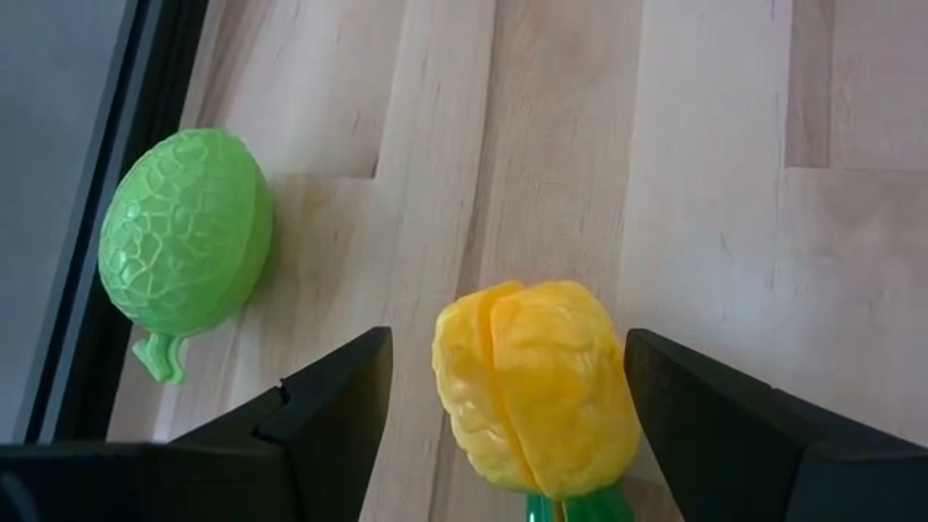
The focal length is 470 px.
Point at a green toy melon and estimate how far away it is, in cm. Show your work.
Position in the image: (184, 238)
Edge pixels: (125, 313), (251, 155)
Size in the image = sqrt((251 - 125)^2 + (313 - 155)^2) = 202 px
Physical size ≈ 6.2 cm
Distance from the camera = focal length * physical size / size in the image = 470 * 6.2 / 202 = 14.4 cm
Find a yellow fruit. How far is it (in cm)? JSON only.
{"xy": [527, 348], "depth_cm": 11.0}
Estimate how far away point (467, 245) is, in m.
0.160
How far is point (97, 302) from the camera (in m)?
0.175
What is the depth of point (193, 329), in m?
0.149
